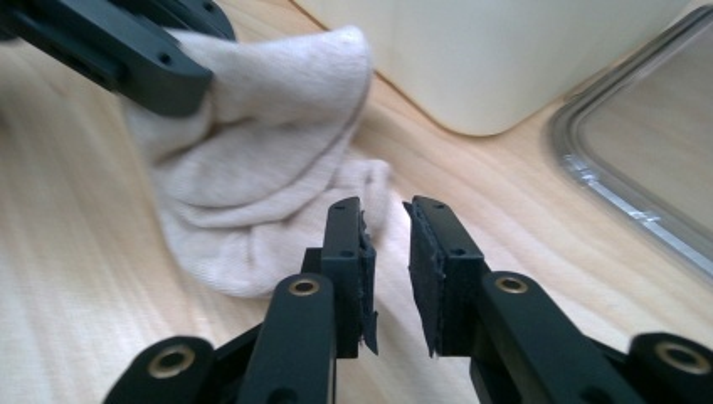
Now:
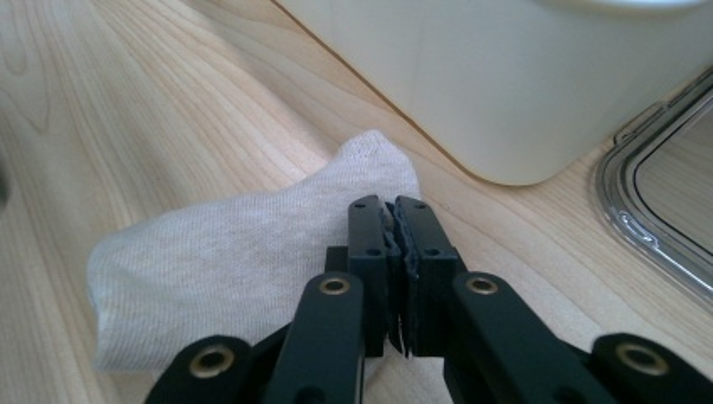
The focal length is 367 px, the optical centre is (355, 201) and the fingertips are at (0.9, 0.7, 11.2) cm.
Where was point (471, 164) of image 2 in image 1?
[442, 117]
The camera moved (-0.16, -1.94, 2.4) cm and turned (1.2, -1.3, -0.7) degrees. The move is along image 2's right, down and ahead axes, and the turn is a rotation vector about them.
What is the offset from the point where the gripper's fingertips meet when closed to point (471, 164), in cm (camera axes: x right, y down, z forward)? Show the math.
Match in image 1: (442, 117)
Lens distortion: small
Without the rotation = (442, 117) rotated by (-1.2, 1.3, 0.7) degrees = (451, 126)
Shift in y = 126 - 164 = -38 px
Pixels from centre = 126 - 201 = -75 px
Depth = (focal length * move down - pixels from centre * move ahead) / shift = (367 * (-1.94) - (-75) * 2.4) / (-38) = (-711.98 - (-180)) / (-38) = -531.98 / (-38) = 14.0 cm
Right of the camera = (x - centre x) * depth / focal length = (471 - 355) * 14.0 / 367 = 4.4 cm
Down from the camera = (y - centre y) * depth / focal length = (164 - 201) * 14.0 / 367 = -1.4 cm
Offset = (right, down, depth) - fingertips = (4.4, -1.4, 14.0) - (0.9, 0.7, 11.2) = (3.5, -2.1, 2.8) cm
Between the fingers? no
